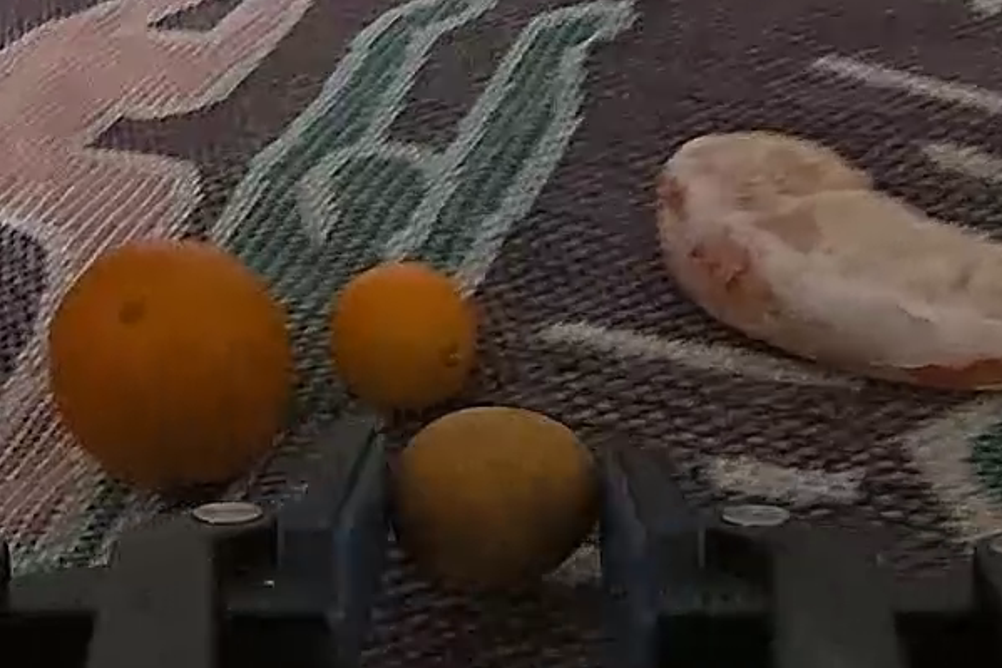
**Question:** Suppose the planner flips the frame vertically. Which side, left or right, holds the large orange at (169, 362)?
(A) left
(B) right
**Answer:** (A) left

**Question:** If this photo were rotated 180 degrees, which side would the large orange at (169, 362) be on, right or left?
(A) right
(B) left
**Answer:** (A) right

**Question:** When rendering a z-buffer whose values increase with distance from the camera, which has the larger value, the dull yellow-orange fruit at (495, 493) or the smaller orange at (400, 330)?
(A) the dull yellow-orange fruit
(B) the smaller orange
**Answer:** (B) the smaller orange

